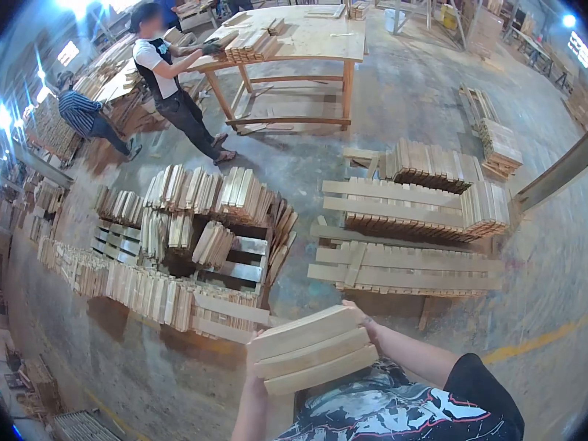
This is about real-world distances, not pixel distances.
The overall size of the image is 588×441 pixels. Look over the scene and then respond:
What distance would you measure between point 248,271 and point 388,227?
93.4 centimetres

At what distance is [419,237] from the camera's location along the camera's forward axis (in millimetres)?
1292

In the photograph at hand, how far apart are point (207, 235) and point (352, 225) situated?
89.5cm

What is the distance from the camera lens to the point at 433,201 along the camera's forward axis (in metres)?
1.18

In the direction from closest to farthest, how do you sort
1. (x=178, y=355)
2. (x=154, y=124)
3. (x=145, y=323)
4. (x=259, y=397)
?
(x=259, y=397), (x=178, y=355), (x=145, y=323), (x=154, y=124)

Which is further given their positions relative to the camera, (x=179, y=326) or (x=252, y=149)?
(x=252, y=149)

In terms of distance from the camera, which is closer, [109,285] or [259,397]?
[259,397]

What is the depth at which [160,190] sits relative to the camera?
128.9 cm

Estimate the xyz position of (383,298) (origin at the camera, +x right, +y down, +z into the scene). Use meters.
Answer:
(0.590, 0.514, 1.349)

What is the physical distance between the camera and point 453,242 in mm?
1248

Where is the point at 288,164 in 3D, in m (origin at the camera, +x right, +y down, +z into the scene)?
(-0.048, -0.446, 1.782)

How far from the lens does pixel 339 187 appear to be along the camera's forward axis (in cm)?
128.0

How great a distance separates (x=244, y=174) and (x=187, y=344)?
1.33 metres

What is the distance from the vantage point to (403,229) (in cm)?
129.7

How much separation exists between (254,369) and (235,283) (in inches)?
51.46

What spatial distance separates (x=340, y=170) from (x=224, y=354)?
1600 millimetres

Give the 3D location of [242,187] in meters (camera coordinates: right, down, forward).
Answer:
(-0.297, -0.193, 1.276)

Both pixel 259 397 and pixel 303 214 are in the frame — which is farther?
pixel 303 214

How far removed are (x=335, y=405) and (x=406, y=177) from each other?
1374mm

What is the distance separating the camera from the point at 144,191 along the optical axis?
2024 millimetres

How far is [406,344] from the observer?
1.216ft

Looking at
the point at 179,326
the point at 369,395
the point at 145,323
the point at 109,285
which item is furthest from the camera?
the point at 145,323

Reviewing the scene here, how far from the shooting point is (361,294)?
1362mm
